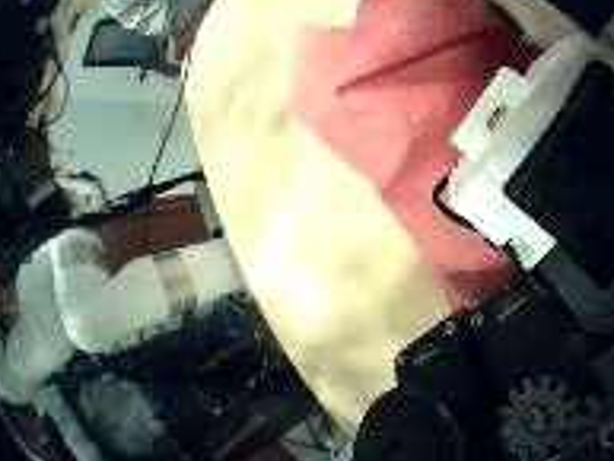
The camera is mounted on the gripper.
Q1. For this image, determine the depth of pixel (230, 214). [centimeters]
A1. 36cm.

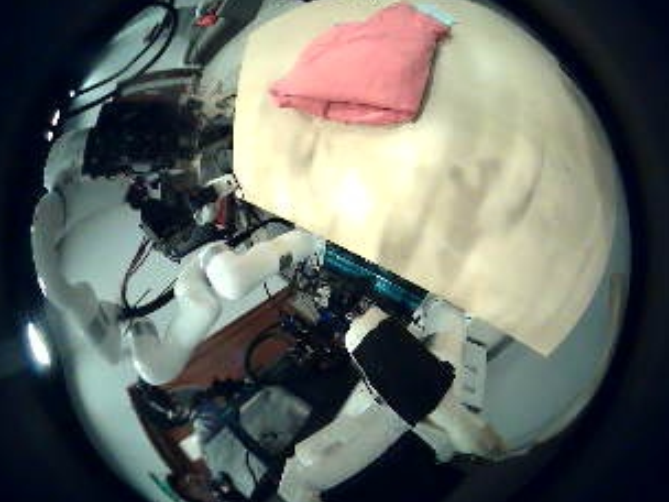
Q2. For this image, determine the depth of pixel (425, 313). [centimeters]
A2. 39cm.

